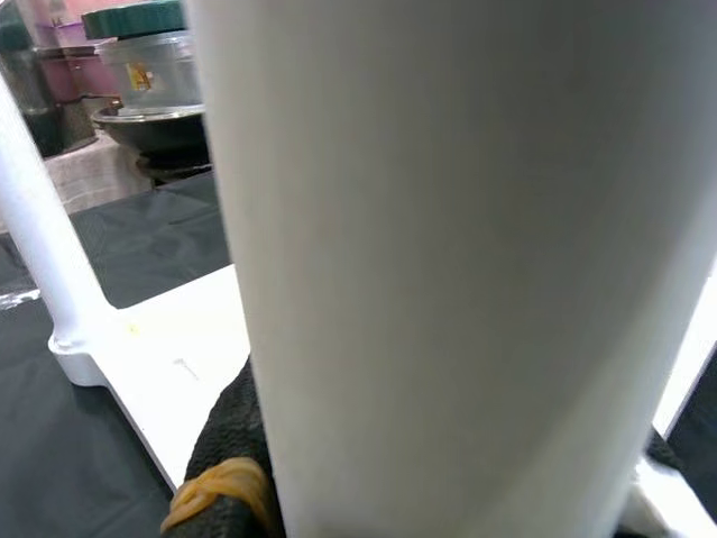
- Can you tell how far the surface at (251, 453) is from the camera, in millimetres?
- approximately 67 mm
- Can you tell how far the surface at (104, 437) is from the camera, in millimetres?
- approximately 304 mm
- Can you tell how far the surface at (40, 404) is from the camera, in millimetres?
- approximately 337 mm
- Can you tell how far the surface at (215, 510) is from the camera, in millimetres?
- approximately 61 mm
- Can you tell how far the surface at (293, 131) is from the camera, in millimetres?
- approximately 47 mm
- Can you tell how far the surface at (220, 443) is from the camera, in millimetres?
- approximately 68 mm
- Depth to the surface at (248, 468), please. In millimetres, please.
- approximately 66 mm
